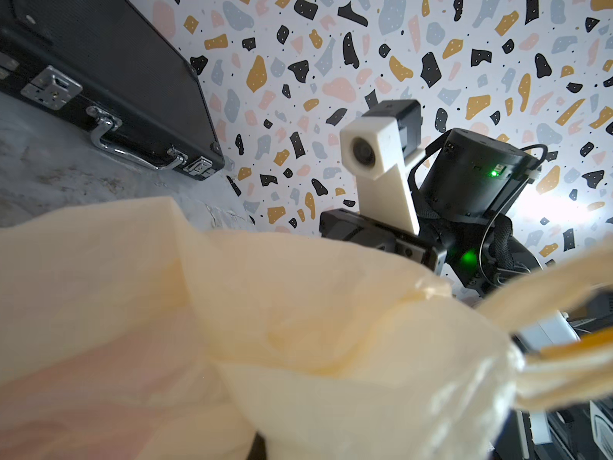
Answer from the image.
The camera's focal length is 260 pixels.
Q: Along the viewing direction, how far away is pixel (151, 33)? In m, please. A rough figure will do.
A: It's roughly 0.38m from the lens.
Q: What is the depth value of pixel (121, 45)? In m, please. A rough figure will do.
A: About 0.29m.
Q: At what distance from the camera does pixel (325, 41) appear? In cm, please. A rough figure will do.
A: It's roughly 53cm from the lens.
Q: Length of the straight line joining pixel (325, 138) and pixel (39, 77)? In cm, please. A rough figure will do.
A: About 49cm apart.
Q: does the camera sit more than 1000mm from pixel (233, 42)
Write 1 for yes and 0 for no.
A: 0
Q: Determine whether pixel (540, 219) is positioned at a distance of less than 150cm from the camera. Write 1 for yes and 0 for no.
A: 1
